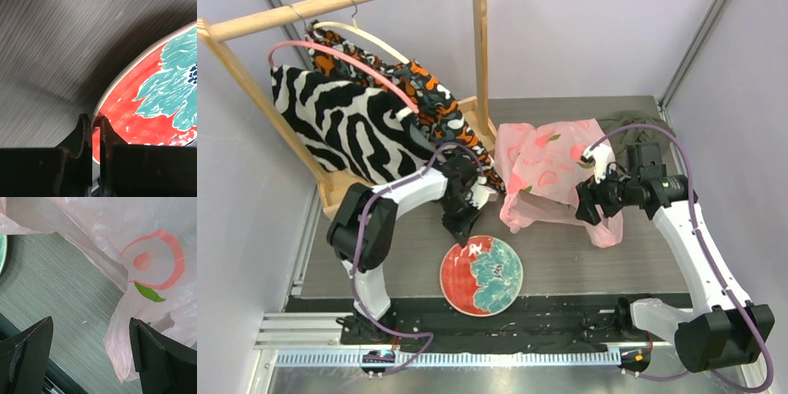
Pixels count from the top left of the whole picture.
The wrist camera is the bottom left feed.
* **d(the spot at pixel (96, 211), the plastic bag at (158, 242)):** 7 centimeters
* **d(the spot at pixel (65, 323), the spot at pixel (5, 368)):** 26 centimeters
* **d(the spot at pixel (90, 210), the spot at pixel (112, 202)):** 2 centimeters
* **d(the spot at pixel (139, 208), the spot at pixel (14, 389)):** 16 centimeters
